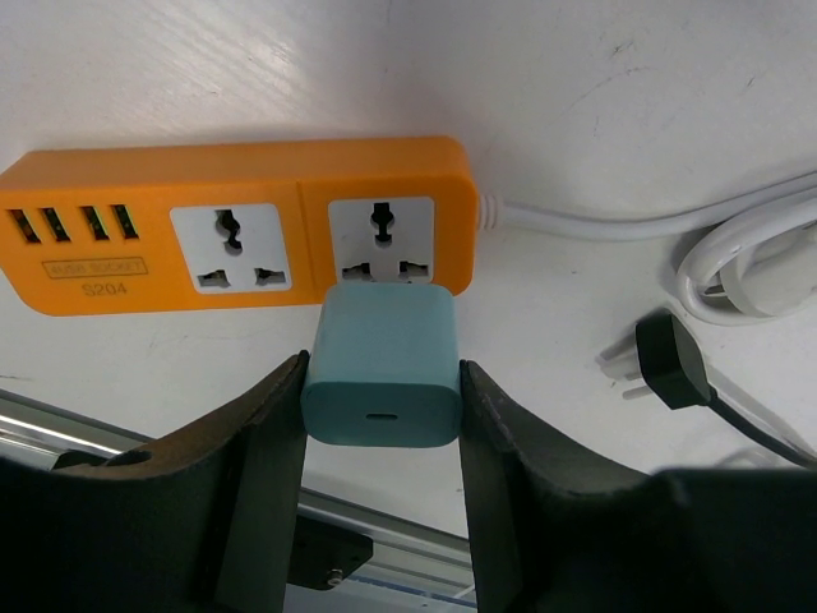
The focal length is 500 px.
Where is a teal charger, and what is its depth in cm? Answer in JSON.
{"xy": [381, 388], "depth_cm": 12.4}
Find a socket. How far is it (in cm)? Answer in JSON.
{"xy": [381, 235], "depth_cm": 16.9}
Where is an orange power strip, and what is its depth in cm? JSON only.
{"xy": [97, 222], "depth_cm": 16.0}
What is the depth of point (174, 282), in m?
0.17
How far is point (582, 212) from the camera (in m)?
0.20
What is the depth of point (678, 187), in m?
0.19
